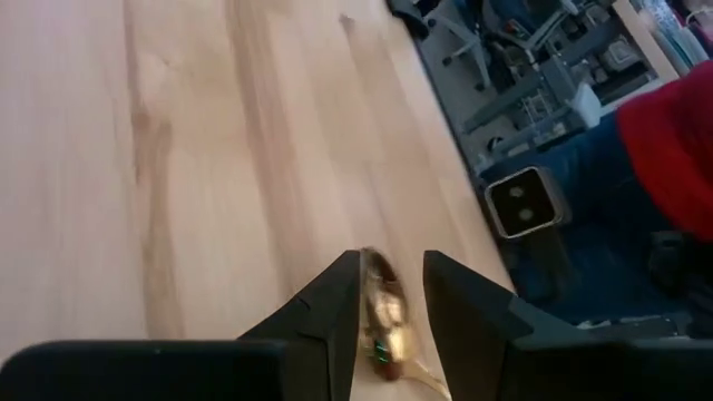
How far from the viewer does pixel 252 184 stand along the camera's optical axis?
162 mm

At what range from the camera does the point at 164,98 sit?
0.151 m

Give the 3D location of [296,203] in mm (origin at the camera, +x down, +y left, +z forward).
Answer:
(0, 30, 174)

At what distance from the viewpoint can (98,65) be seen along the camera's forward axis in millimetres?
138

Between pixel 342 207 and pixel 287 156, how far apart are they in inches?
1.54

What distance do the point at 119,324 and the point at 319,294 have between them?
76 millimetres

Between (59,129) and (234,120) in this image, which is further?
(234,120)

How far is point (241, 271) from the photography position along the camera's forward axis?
0.464 feet

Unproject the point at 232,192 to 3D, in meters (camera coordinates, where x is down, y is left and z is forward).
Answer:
(-0.005, 0.054, 0.153)

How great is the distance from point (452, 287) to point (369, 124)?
180mm

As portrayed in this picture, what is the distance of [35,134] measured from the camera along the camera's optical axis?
11.5 cm

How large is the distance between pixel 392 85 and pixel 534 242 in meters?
0.159

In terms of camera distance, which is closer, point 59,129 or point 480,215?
point 59,129

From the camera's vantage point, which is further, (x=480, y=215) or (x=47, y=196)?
(x=480, y=215)

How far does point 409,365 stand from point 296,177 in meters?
0.108

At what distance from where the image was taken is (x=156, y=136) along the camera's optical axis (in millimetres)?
141

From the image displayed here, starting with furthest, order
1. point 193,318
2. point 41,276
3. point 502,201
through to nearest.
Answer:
point 502,201
point 193,318
point 41,276

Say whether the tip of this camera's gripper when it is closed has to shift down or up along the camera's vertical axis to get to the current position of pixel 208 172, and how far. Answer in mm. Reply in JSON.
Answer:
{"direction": "up", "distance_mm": 32}

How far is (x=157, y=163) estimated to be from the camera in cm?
13.7

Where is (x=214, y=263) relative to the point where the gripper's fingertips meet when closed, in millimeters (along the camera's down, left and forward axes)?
(3, 65, 26)

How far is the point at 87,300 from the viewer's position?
10.6 centimetres

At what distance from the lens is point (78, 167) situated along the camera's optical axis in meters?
0.119

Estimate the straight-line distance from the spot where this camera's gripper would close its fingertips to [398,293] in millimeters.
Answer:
55

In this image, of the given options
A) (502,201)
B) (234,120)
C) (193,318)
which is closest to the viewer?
(193,318)

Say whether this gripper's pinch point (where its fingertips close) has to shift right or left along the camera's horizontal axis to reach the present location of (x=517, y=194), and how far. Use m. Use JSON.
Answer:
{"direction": "right", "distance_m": 0.105}

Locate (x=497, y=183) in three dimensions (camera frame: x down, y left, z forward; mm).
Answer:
(-16, -106, 276)

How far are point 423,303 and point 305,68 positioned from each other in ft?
0.515
